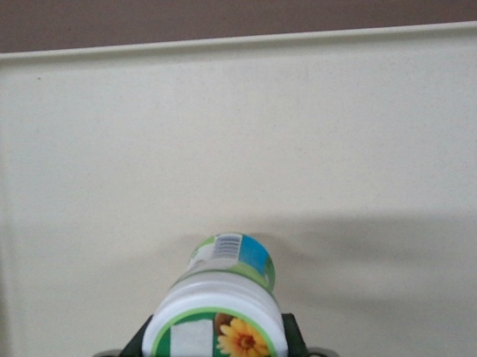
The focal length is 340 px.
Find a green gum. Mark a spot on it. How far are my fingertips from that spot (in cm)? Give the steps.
Where the fingertips would meet: at (222, 326), depth ≈ 15.5 cm
Green gum: at (217, 350), depth ≈ 12.0 cm
Forward = object depth - fingertip depth = 12.0 - 15.5 = -3.5 cm
Right of the fingertips ≈ 0.0 cm
Down from the fingertips ≈ -0.3 cm
Total distance = √(forward² + right² + down²) = √((-3.5)² + 0.0² + (-0.3)²) = 3.5 cm
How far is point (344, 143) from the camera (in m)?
0.22
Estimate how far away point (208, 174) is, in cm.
23.0
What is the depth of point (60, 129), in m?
0.23
